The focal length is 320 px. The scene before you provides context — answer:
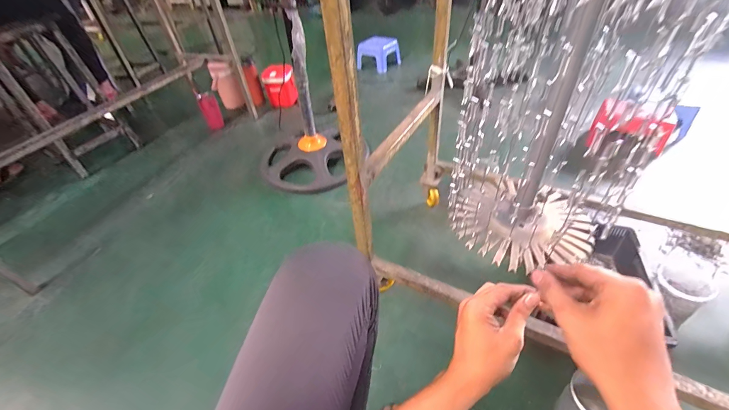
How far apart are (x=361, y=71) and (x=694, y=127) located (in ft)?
5.477

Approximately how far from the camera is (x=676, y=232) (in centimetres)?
95.8

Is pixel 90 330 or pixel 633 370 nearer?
pixel 633 370

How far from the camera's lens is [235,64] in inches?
58.01

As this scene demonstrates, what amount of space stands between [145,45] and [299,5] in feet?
4.988

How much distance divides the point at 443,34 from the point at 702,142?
47.23 inches

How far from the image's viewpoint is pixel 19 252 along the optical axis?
40.41 inches

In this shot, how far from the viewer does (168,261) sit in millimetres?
1107

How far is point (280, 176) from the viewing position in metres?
1.335

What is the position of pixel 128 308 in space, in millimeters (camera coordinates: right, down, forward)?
(-745, 326, 1008)

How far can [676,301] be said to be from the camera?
2.447 ft

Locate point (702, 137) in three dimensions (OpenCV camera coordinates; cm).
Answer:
(131.0, -26.3, 124.0)

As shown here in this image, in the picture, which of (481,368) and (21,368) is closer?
(481,368)

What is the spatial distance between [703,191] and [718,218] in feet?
0.500

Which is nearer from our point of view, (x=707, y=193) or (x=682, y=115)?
(x=707, y=193)

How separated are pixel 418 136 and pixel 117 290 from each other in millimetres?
1159

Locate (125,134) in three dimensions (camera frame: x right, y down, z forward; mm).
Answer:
(-1122, -332, 1500)

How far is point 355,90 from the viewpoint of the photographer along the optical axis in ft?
1.671

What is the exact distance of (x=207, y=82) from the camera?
174.2 centimetres

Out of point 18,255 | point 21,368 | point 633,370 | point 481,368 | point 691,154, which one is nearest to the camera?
point 633,370

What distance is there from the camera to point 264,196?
3.908 feet

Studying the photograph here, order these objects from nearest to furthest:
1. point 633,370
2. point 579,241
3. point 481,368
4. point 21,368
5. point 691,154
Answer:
point 633,370
point 481,368
point 579,241
point 21,368
point 691,154

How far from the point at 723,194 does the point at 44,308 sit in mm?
2192
